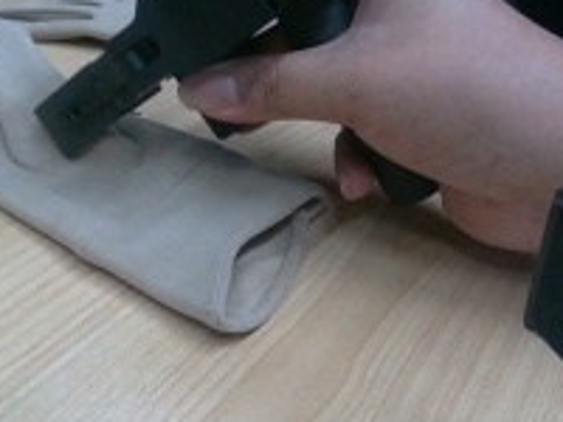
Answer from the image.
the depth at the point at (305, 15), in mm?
Around 194 mm.
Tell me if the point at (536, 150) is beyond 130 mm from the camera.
yes
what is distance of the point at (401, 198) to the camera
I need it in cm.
It's about 22.1 cm away.
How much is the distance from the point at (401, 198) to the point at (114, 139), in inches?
Around 4.6 in, point to point.
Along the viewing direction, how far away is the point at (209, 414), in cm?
About 16.0 cm from the camera.
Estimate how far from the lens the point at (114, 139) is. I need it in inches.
The point at (114, 139) sits about 9.8 in away.
